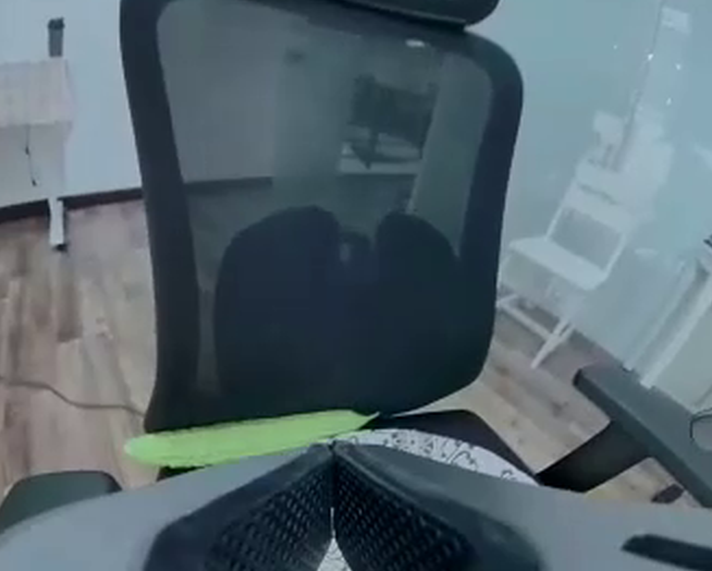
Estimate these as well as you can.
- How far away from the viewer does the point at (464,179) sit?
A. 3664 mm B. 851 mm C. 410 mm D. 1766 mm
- C. 410 mm
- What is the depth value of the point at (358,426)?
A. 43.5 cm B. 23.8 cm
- A. 43.5 cm
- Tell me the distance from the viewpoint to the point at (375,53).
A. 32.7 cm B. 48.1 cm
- A. 32.7 cm
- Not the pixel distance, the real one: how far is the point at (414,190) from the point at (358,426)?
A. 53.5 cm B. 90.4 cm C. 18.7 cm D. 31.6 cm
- D. 31.6 cm
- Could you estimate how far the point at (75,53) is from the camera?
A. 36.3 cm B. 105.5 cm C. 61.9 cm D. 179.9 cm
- B. 105.5 cm
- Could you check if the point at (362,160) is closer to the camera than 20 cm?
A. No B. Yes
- A. No
